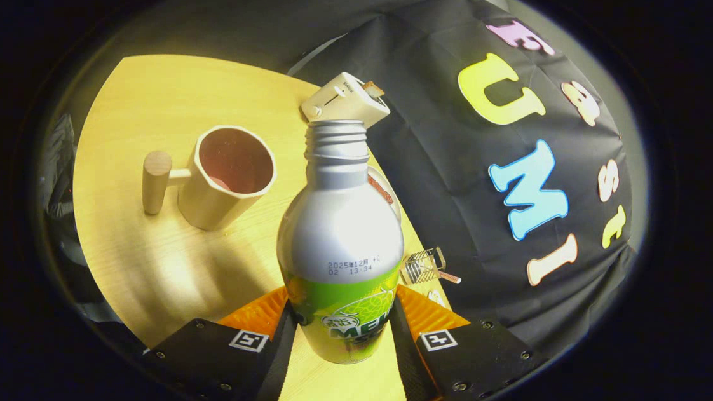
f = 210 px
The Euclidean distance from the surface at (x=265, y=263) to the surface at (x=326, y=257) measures 232 millimetres.
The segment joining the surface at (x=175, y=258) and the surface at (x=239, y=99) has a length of 429 millimetres.
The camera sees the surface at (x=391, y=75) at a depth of 702 millimetres.
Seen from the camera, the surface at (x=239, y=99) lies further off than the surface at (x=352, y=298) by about 303 millimetres.
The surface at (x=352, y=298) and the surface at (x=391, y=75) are 900 millimetres apart.
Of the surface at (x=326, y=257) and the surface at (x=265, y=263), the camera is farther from the surface at (x=265, y=263).
